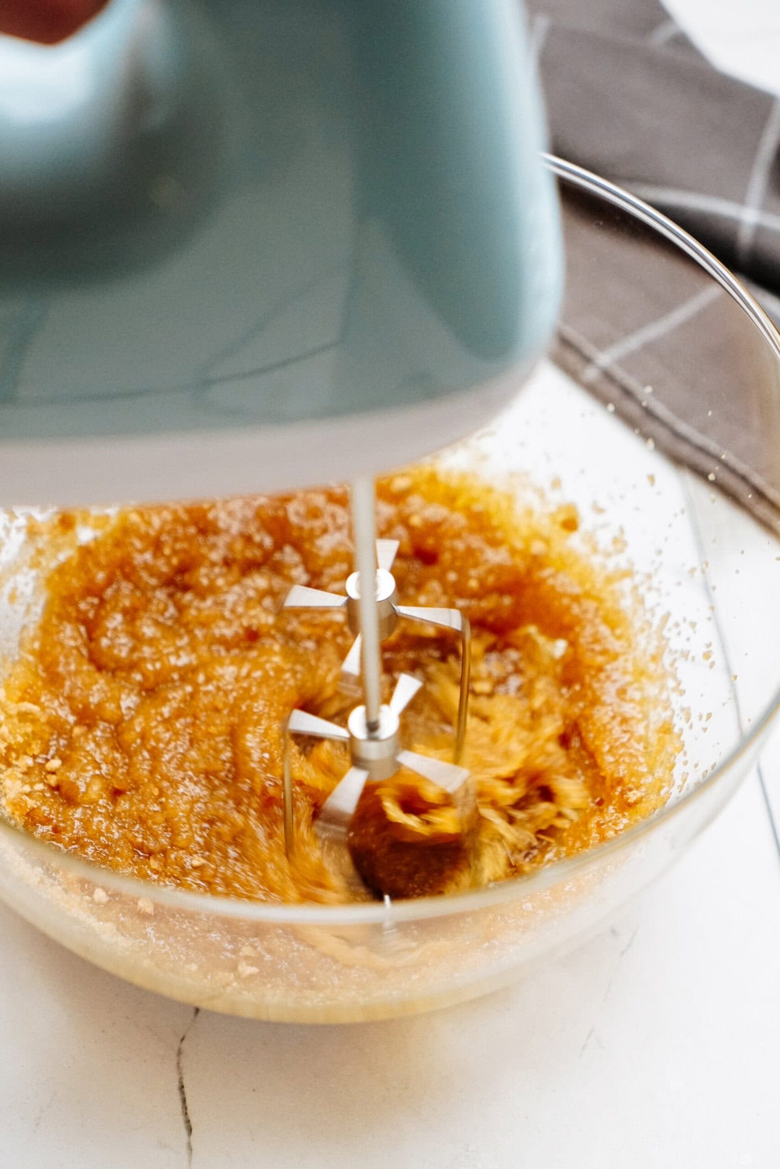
What's the range from the camera to the mixer beater pair? That's 16.3 inches.
